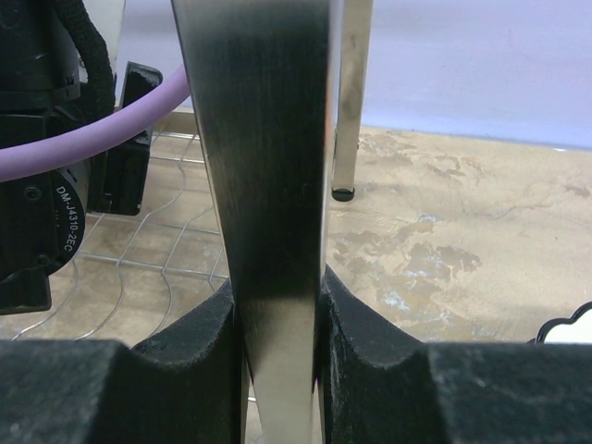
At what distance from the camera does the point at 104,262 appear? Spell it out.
Thirty-six centimetres.

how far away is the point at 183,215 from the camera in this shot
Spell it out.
Forty centimetres.

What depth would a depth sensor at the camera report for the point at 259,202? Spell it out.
Seven centimetres.

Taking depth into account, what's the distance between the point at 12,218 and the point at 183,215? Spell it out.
Twenty-six centimetres.

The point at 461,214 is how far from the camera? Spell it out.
Thirty-nine centimetres.

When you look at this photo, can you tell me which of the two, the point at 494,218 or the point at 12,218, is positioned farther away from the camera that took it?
The point at 494,218.

